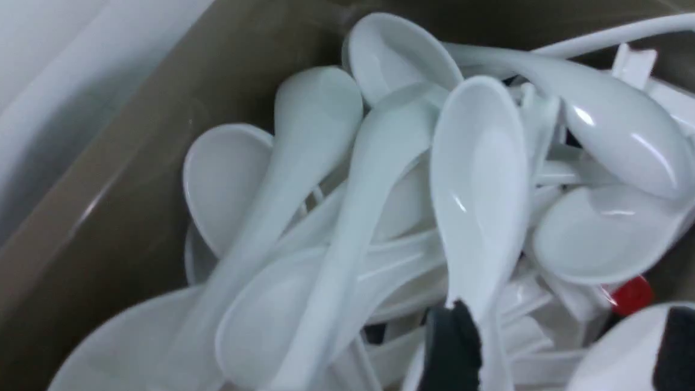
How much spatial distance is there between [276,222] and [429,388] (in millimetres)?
111

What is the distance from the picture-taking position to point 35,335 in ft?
0.539

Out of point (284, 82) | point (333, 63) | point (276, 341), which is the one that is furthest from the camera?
point (333, 63)

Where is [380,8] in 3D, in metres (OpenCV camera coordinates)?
(0.016, -0.089, 0.263)

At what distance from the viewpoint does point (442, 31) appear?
0.905ft

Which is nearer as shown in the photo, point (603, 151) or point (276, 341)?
point (276, 341)

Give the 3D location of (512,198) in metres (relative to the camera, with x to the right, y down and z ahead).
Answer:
(0.051, 0.001, 0.166)

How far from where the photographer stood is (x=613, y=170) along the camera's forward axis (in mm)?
206

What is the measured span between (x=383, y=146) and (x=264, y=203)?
46 mm

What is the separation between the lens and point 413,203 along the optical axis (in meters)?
0.195

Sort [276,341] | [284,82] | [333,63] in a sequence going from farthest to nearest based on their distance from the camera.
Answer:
[333,63] → [284,82] → [276,341]

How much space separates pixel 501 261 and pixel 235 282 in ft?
0.277

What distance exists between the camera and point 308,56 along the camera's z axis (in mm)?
232

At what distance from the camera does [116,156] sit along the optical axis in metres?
0.169

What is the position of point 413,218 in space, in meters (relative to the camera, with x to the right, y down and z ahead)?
(0.024, 0.008, 0.195)

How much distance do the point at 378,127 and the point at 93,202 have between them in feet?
0.314

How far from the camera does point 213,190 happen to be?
192 millimetres

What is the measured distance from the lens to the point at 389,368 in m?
0.190

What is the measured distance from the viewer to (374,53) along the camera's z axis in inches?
8.99

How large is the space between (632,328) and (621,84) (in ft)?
0.300

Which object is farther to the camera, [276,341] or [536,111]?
[536,111]

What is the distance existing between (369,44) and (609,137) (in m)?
0.101

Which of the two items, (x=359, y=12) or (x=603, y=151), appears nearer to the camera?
(x=603, y=151)
